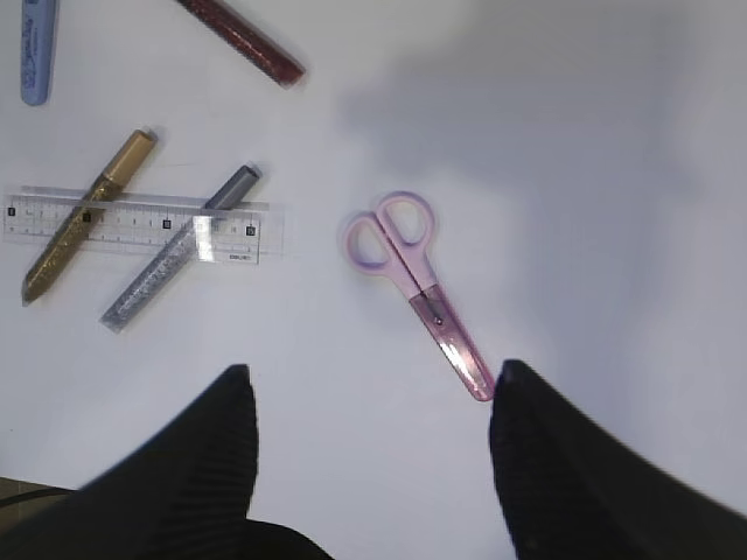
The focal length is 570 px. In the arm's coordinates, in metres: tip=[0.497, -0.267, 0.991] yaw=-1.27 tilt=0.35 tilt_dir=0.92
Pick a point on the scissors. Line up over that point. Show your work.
Scissors: at (405, 265)
Where the gripper would land: (437, 252)
Offset right in the picture ≈ -0.017 m
Offset up in the picture ≈ -0.007 m
Picture right, in the arm's axes = (cos(yaw), sin(yaw)) = (cos(-1.27), sin(-1.27)) = (0.296, -0.955)
Picture up, in the arm's axes = (-sin(yaw), cos(yaw)) = (0.955, 0.296)
Move = offset right × picture right + offset up × picture up = -0.017 × (0.296, -0.955) + (-0.007) × (0.955, 0.296) = (-0.012, 0.014) m
Goal = tip + move = (0.497, -0.267) + (-0.012, 0.014) = (0.485, -0.253) m
Distance to move = √((-0.012)² + 0.014²) = 0.018 m
Lined up before the move (within 0.02 m)? 0.018 < 0.02, so yes
